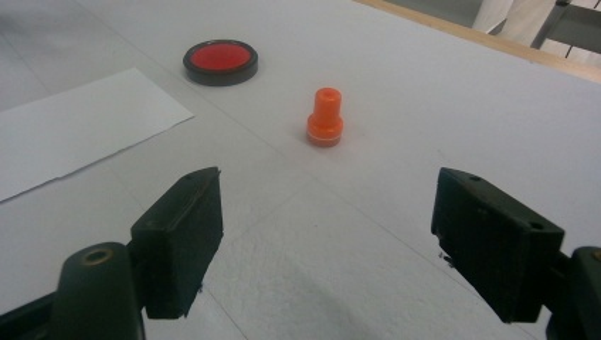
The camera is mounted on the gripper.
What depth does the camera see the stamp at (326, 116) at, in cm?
The stamp at (326, 116) sits about 21.2 cm away.
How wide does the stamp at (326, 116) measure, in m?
That'd be about 0.022 m.
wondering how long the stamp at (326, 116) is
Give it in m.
0.041 m.
